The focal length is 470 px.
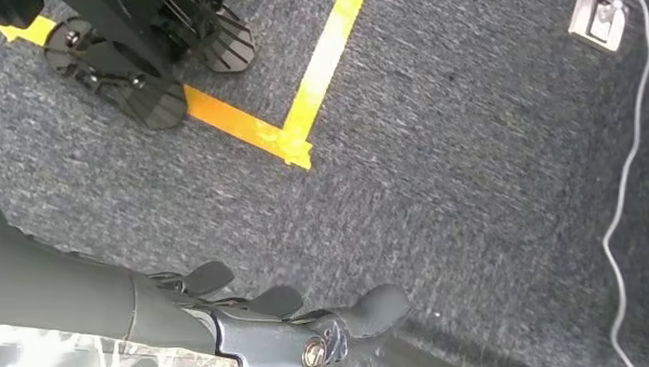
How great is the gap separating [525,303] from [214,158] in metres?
0.612

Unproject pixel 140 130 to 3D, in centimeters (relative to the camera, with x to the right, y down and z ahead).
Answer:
(-30.0, -8.7, 73.2)

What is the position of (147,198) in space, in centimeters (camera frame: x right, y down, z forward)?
(-28.4, 2.3, 72.0)

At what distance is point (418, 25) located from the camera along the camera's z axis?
0.888m

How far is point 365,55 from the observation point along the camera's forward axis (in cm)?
85.2

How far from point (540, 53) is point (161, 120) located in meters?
0.738

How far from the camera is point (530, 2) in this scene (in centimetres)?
96.0

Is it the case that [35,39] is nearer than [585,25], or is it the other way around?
[35,39]

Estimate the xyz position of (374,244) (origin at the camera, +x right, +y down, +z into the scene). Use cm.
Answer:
(8.3, 10.5, 81.2)

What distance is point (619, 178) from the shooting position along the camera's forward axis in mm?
960

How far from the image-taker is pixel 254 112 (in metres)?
0.786

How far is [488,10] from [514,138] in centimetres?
25.7

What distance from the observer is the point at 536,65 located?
3.100 feet

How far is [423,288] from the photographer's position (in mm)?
823

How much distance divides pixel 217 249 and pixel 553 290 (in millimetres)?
615

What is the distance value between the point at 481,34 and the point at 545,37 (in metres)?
0.143

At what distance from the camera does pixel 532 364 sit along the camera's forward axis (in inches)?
33.88

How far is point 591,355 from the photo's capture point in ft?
2.937

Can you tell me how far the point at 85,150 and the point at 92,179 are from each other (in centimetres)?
4.8
